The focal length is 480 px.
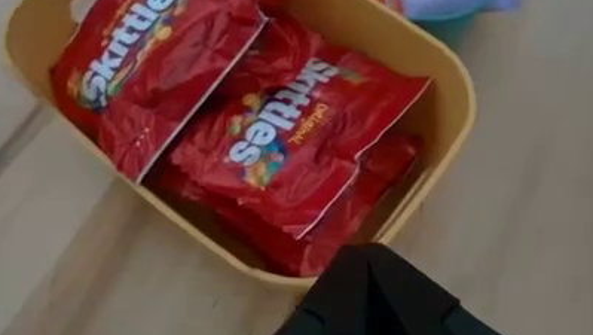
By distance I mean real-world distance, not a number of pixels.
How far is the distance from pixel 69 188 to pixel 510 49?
0.23m

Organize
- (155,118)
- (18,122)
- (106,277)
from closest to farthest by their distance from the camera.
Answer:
(155,118)
(106,277)
(18,122)

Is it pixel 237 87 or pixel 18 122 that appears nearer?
pixel 237 87

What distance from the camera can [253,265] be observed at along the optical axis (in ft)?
0.56

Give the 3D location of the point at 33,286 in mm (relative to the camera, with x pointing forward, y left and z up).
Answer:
(189, 103, -47)

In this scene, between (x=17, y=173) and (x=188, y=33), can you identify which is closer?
(x=188, y=33)

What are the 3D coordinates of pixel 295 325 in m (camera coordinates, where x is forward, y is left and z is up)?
(0.069, 0.000, -0.023)

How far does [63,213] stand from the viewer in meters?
0.20

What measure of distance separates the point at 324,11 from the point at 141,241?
11.8 centimetres

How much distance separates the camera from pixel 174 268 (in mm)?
194

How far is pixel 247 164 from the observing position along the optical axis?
16.2 centimetres

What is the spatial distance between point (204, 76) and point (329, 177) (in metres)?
0.05

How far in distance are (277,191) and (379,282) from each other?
0.257ft

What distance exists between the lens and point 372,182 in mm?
172

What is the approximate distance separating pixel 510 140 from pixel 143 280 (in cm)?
17.7

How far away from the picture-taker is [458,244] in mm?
203

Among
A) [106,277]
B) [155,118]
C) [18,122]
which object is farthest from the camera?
[18,122]

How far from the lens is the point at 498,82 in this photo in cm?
24.3

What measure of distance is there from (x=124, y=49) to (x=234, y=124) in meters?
0.05

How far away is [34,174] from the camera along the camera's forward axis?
0.21 meters

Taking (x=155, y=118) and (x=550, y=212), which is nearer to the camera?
(x=155, y=118)

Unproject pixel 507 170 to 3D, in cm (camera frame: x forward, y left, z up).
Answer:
(22.0, -9.8, -0.1)

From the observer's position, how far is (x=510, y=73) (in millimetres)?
246
